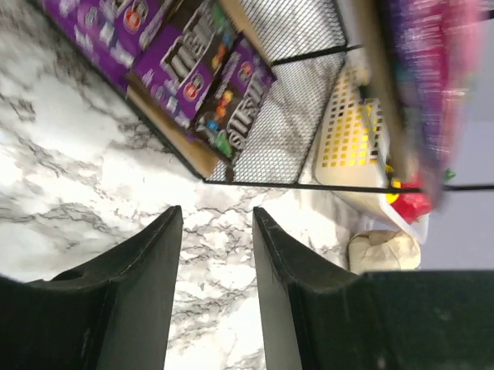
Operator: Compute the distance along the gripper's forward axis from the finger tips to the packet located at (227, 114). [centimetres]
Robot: 12.4 centimetres forward.
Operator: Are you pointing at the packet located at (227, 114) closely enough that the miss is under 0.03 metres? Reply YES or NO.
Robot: NO
